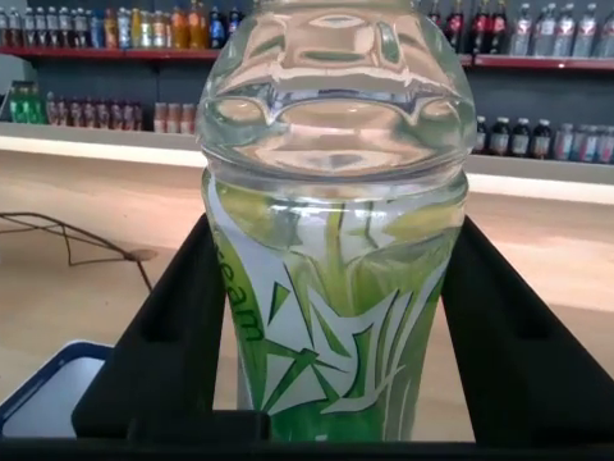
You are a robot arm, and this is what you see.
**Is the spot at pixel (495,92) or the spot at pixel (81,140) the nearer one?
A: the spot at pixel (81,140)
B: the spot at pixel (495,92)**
A

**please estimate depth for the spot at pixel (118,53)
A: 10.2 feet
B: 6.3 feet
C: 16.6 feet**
B

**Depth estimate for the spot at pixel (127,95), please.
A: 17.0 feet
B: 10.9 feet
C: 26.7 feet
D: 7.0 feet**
D

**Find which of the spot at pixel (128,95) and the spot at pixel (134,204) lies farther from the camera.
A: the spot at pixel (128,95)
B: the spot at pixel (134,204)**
A

